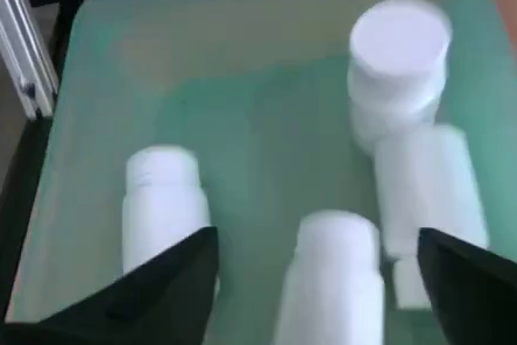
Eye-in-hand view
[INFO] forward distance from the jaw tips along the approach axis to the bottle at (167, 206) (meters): 0.063
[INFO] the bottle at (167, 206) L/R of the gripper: left
